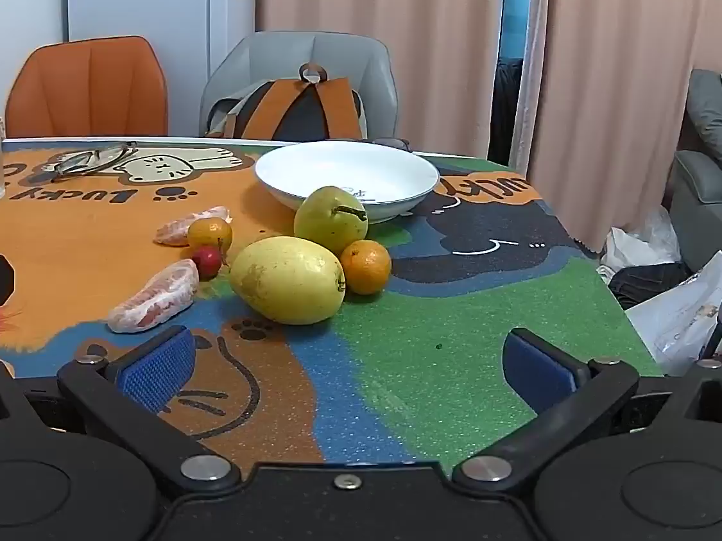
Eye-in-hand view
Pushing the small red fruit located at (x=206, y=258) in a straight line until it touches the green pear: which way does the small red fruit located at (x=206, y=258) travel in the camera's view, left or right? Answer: right
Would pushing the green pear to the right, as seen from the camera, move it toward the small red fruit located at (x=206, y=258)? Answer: no
